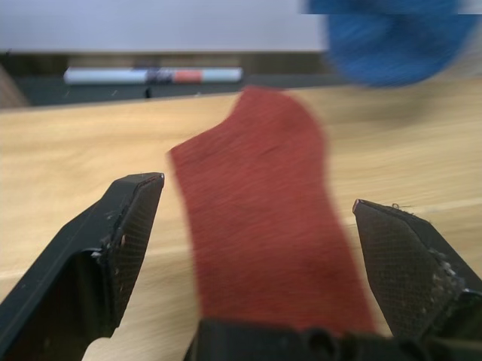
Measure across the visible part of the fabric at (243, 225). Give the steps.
Real size ≈ 7.5 cm
Edge pixels: (192, 239), (329, 203)
Size in pixels = √((329 - 192)² + (239 - 203)²) = 142 px
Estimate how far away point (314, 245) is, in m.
0.15
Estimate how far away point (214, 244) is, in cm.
14.9
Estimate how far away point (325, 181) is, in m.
0.17
